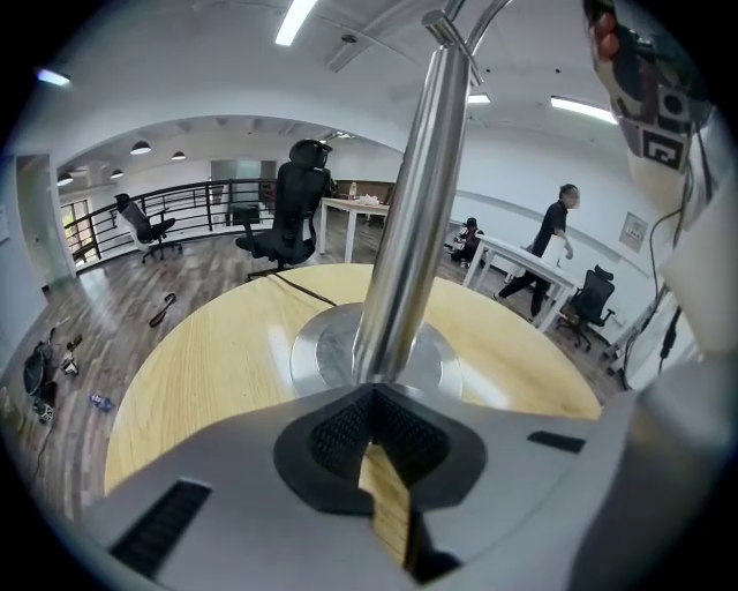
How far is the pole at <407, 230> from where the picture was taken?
86 mm.
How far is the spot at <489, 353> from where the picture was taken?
206 mm.
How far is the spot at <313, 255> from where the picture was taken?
2296 mm.
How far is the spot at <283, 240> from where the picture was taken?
1103 mm.
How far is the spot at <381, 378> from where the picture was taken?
130 mm.
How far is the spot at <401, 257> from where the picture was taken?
92 mm.
